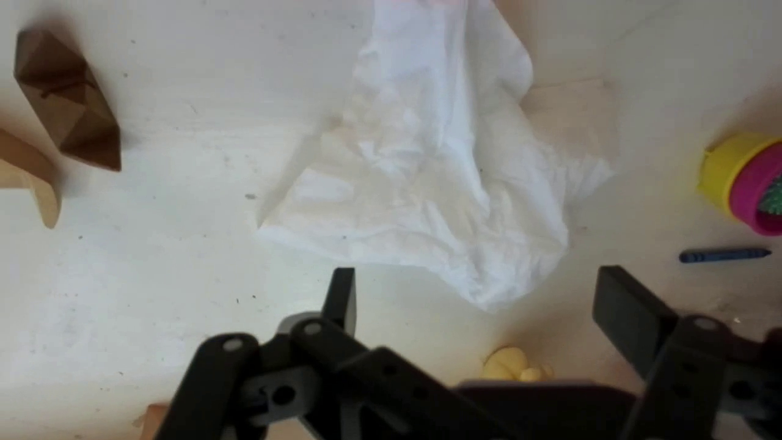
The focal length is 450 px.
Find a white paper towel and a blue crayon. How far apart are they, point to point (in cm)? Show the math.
White paper towel: pixel (435, 190), depth ≈ 26.4 cm
Blue crayon: pixel (734, 254), depth ≈ 36.1 cm
Offset across the image ≈ 25.3 cm
Depth offset = 36.1 - 26.4 = 9.7 cm
Total distance = √(offset across the image² + depth offset²) = √(25.3² + 9.7²) = 27.1 cm
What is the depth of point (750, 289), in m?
0.392
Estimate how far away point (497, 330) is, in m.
0.351
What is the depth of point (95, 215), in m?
0.242
